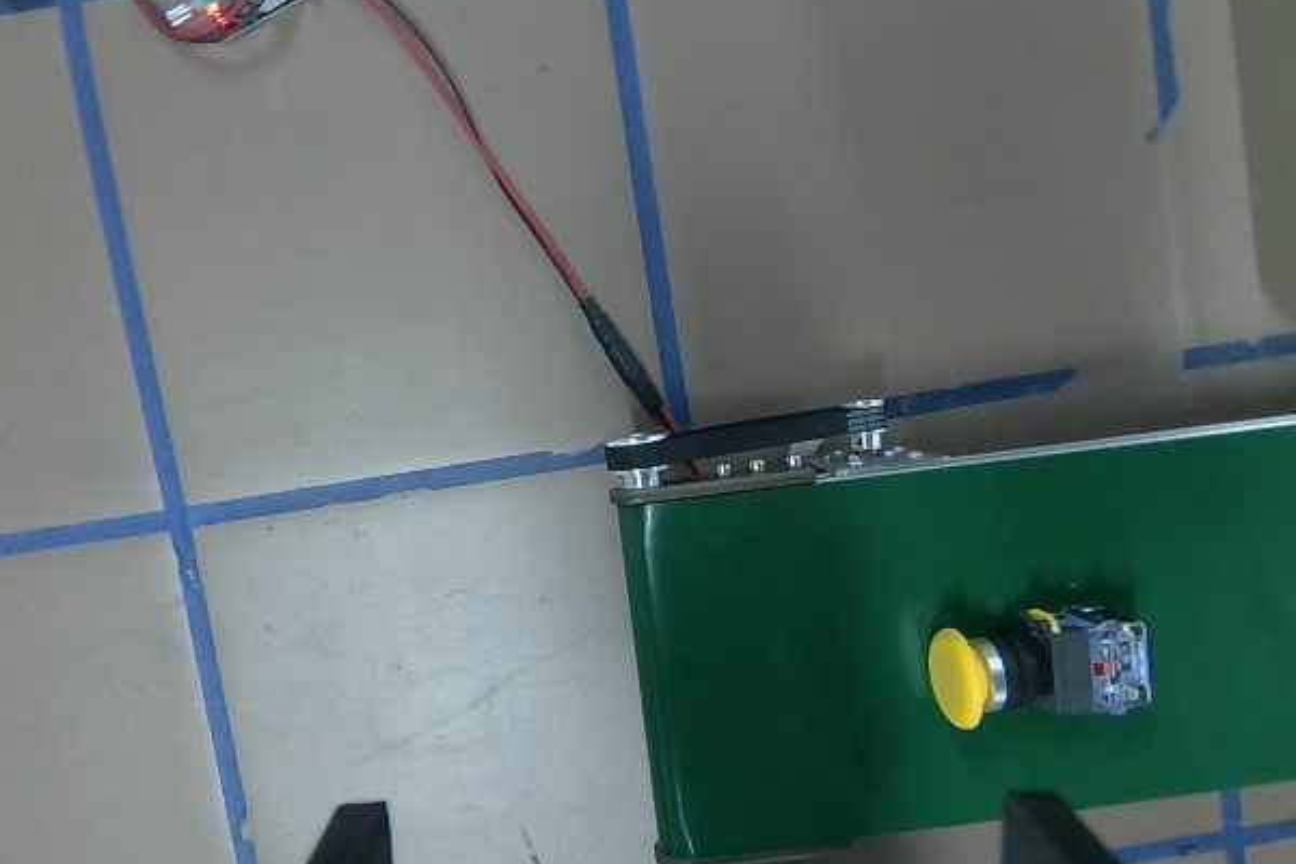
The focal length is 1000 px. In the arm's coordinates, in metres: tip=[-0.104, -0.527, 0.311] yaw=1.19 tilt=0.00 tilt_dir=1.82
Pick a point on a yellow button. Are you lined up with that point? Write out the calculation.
Yellow button: at (962, 683)
Spot straight below the gripper: (640, 540)
Error right in the picture ~ 0.127 m
Error up in the picture ~ -0.057 m
Picture right, in the arm's axes = (cos(yaw), sin(yaw)) = (cos(1.19), sin(1.19)) = (0.372, 0.928)
Picture up, in the arm's axes = (-sin(yaw), cos(yaw)) = (-0.928, 0.372)
Move = error right * picture right + error up * picture up = 0.127 * (0.372, 0.928) + (-0.057) * (-0.928, 0.372) = (0.100, 0.097) m
Goal = tip + move = (-0.104, -0.527) + (0.100, 0.097) = (-0.004, -0.430) m
Length of the move = sqrt(0.100**2 + 0.097**2) = 0.139 m
Lined up (within 0.02 m)? 0.139 >= 0.02, so no
